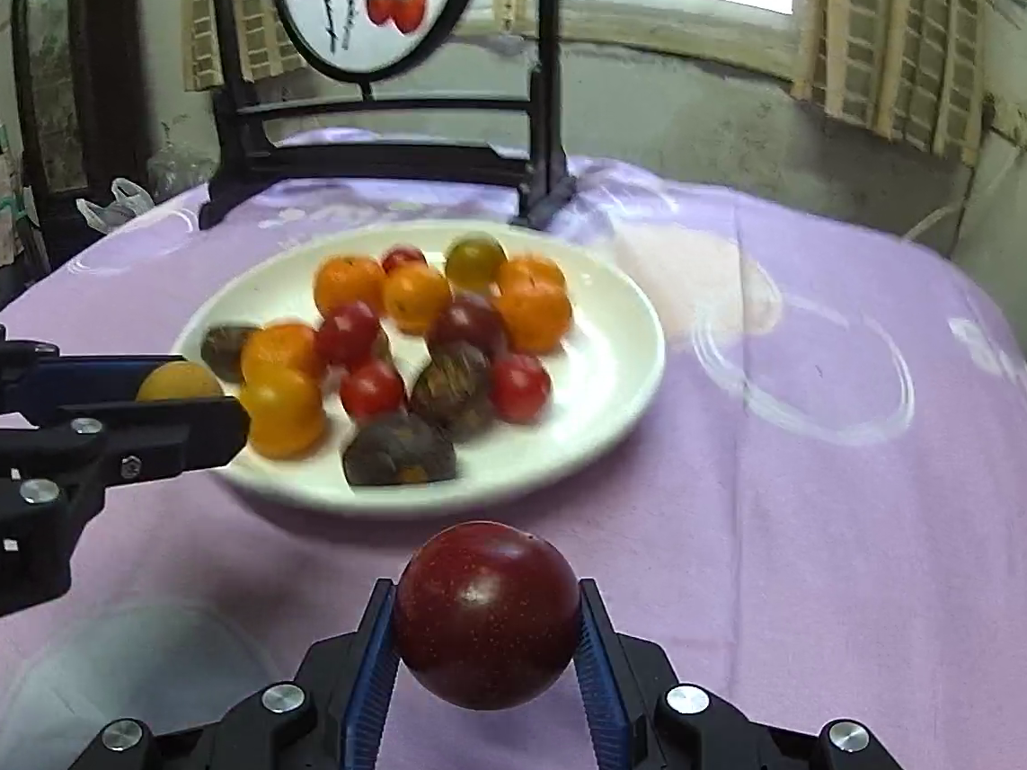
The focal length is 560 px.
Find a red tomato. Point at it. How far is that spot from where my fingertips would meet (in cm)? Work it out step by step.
Where the fingertips would meet: pixel (491, 608), depth ≈ 12.9 cm
Red tomato: pixel (521, 384), depth ≈ 23.9 cm
Ahead = object depth − fingertip depth = 23.9 − 12.9 = 11.0 cm
Right of the fingertips ≈ 1.4 cm
Down from the fingertips ≈ -6.7 cm
Total distance = √(ahead² + right² + down²) = √(11.0² + 1.4² + (-6.7)²) = 13.0 cm
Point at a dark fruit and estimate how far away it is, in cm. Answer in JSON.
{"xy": [486, 603], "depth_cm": 9.8}
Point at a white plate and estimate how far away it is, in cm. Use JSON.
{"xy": [606, 372], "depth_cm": 27.3}
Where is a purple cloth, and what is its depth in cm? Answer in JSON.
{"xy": [845, 514], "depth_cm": 20.9}
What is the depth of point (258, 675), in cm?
17.3
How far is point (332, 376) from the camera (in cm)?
27.6
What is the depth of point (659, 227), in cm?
40.4
